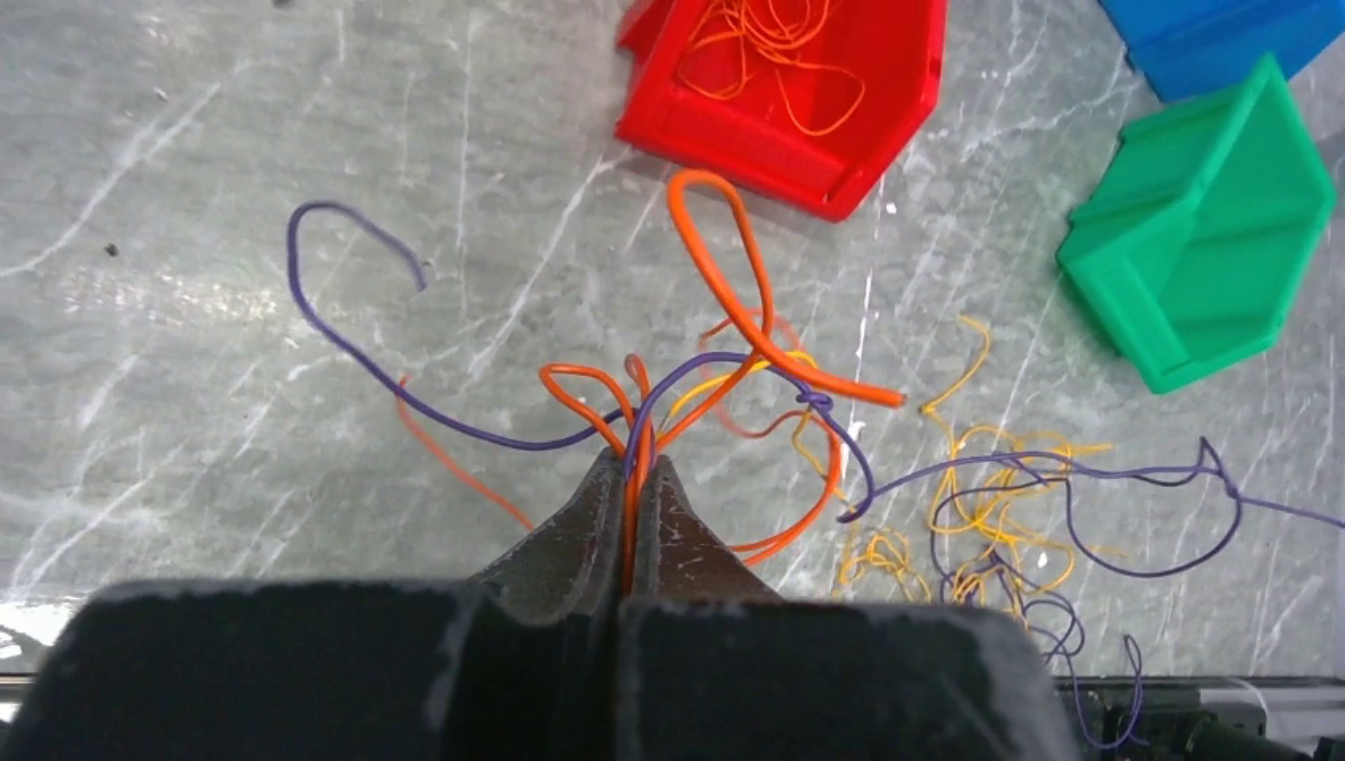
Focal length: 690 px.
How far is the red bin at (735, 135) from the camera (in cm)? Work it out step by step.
Physical size: about 13.0 cm
Edges: (624, 110), (931, 110)
Size in pixels = 931 - 624 = 307 px
Distance from the camera = focal length * physical size / size in pixels = 690 * 13.0 / 307 = 29.2 cm
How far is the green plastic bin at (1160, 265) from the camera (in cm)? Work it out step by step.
Physical size: about 17.1 cm
Edges: (1145, 117), (1259, 351)
Size in pixels = sqrt((1259 - 1145)^2 + (351 - 117)^2) = 260 px
Distance from the camera = focal length * physical size / size in pixels = 690 * 17.1 / 260 = 45.4 cm
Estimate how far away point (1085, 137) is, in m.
0.463
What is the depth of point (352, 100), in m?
0.258
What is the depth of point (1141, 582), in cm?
48.2
